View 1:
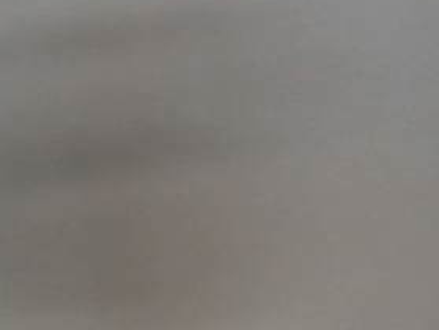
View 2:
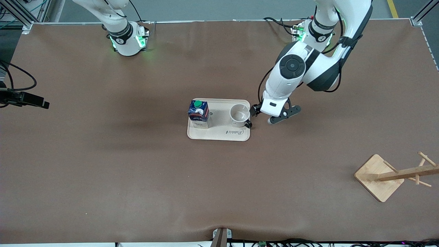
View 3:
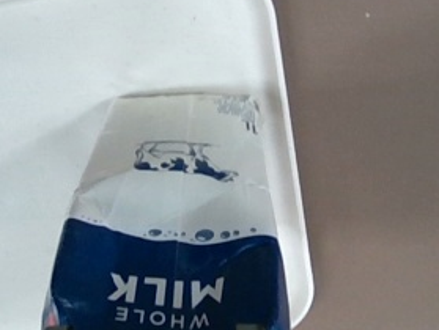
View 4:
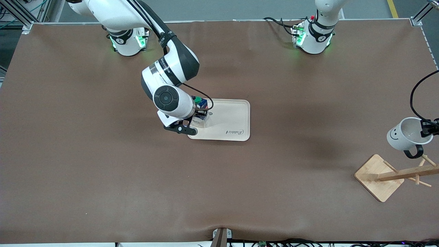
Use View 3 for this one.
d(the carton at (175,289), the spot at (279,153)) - 149 mm.
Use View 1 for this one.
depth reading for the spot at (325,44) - 525 mm.
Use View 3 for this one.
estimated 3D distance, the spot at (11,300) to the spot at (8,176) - 81 mm.
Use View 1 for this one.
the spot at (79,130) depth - 557 mm.
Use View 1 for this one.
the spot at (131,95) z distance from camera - 544 mm.
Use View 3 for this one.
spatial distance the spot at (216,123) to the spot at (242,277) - 86 mm.
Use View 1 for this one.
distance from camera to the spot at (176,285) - 610 mm.
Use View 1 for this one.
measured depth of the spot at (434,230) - 583 mm.
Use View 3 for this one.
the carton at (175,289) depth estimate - 169 mm.
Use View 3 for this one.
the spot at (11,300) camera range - 344 mm.
